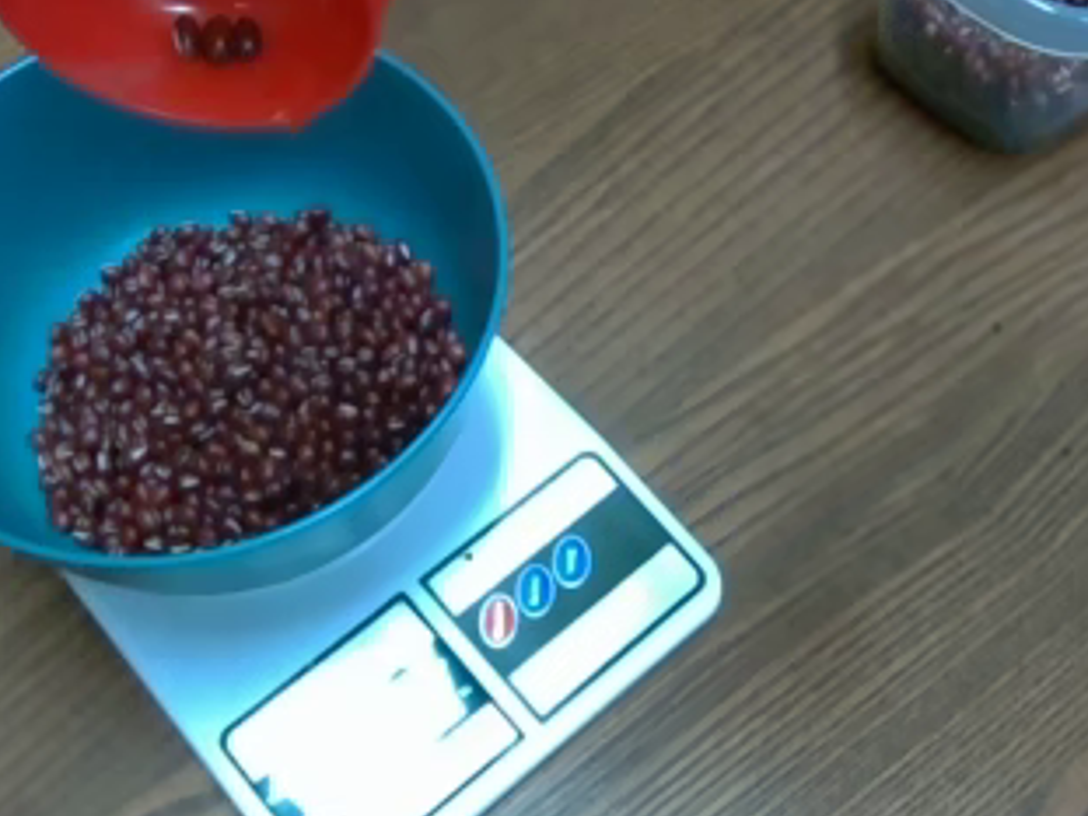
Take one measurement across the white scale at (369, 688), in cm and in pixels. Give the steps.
Real size ≈ 15.2 cm
Opposite edges: (199, 759), (607, 445)
Size in pixels = √((607 - 199)² + (759 - 445)²) = 515 px
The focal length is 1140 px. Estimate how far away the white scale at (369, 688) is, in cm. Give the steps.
Depth = focal length · real size / size in pixels = 1140 · 15.2 / 515 = 33.6 cm
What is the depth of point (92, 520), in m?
0.31
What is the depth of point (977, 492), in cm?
36.9
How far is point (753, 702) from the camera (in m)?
0.34
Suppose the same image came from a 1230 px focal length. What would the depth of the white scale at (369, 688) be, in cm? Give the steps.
Depth = focal length · real size / size in pixels = 1230 · 15.2 / 515 = 36.3 cm
